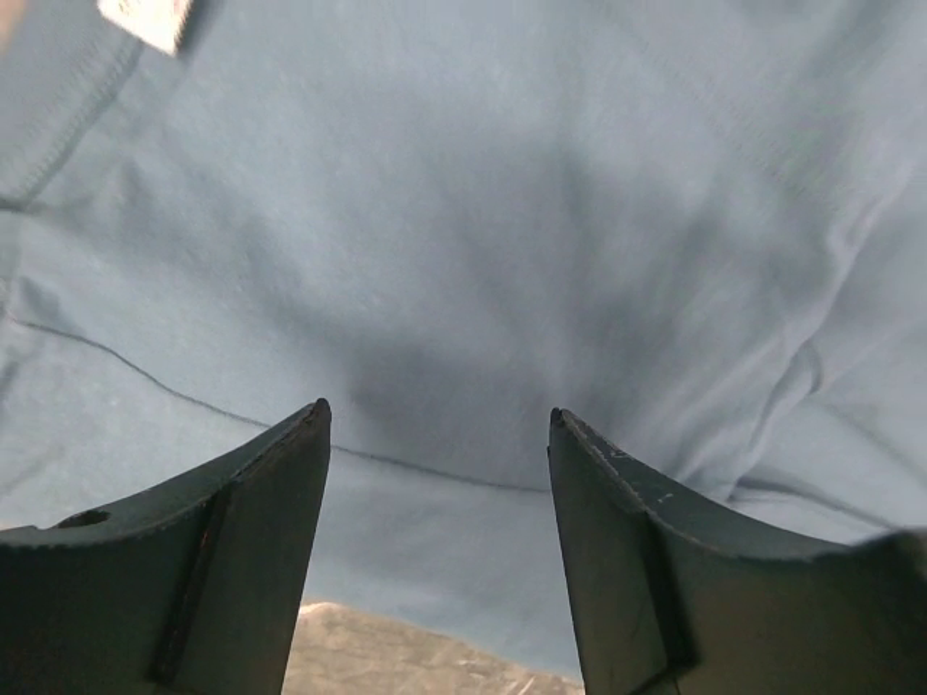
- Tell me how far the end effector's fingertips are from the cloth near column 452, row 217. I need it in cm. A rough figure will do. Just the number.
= 7
